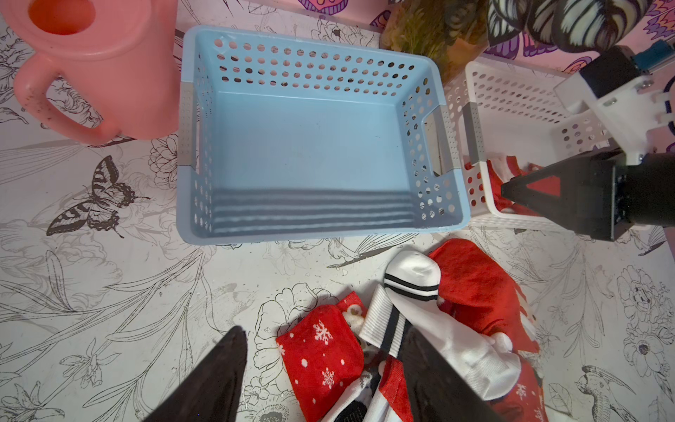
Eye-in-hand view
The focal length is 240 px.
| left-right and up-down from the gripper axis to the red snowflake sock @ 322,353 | Left 0.4 centimetres; down 15.4 centimetres |
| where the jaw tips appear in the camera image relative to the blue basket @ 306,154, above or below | Below |
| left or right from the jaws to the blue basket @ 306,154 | Left |
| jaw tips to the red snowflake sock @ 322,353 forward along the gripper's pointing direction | 9.4 centimetres |
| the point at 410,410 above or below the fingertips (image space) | Below |
